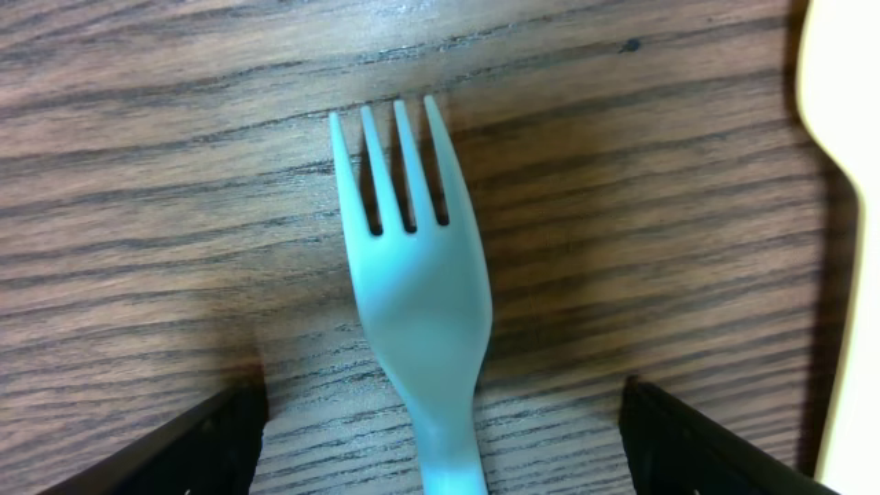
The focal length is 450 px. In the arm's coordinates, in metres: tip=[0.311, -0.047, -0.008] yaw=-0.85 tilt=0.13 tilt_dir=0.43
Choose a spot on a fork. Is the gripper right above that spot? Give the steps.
Fork: at (420, 275)
Where the gripper would land: (435, 409)
Gap right in the image ~ -0.004 m
Gap up in the image ~ 0.032 m
Image right, in the arm's axes = (cos(yaw), sin(yaw)) = (cos(-0.85), sin(-0.85)) = (0.660, -0.751)
Image up, in the arm's axes = (-sin(yaw), cos(yaw)) = (0.751, 0.660)
Move = gap right * image right + gap up * image up = -0.004 * (0.660, -0.751) + 0.032 * (0.751, 0.660) = (0.021, 0.024) m
Target = tip + move = (0.311, -0.047) + (0.021, 0.024) = (0.332, -0.023) m
Distance to move = sqrt(0.021**2 + 0.024**2) = 0.032 m
Lined up (within 0.02 m)? 0.032 >= 0.02, so no
